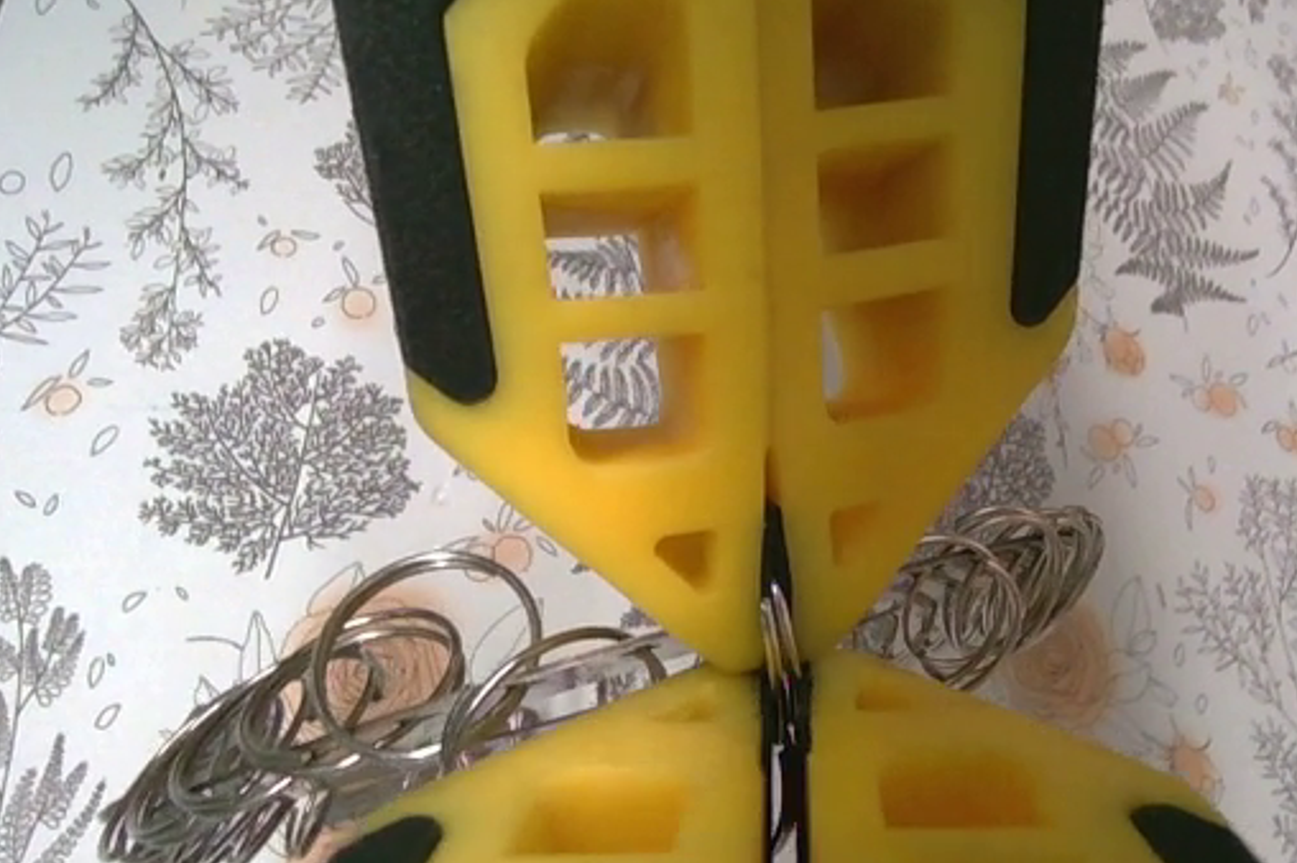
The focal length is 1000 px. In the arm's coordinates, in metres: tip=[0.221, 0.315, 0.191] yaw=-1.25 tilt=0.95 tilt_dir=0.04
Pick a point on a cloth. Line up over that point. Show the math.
Cloth: at (289, 591)
Going straight down, the gripper lands at: (514, 774)
Gap right in the image ≈ -0.057 m
Gap up in the image ≈ 0.041 m
Image right, in the arm's axes = (cos(yaw), sin(yaw)) = (cos(-1.25), sin(-1.25)) = (0.315, -0.949)
Image up, in the arm's axes = (-sin(yaw), cos(yaw)) = (0.949, 0.315)
Move = gap right × image right + gap up × image up = -0.057 × (0.315, -0.949) + 0.041 × (0.949, 0.315) = (0.021, 0.067) m
Target = tip + move = (0.221, 0.315) + (0.021, 0.067) = (0.242, 0.382) m
Distance to move = √(0.021² + 0.067²) = 0.070 m
Lined up to begin with (within 0.02 m)? 0.070 ≥ 0.02, so no
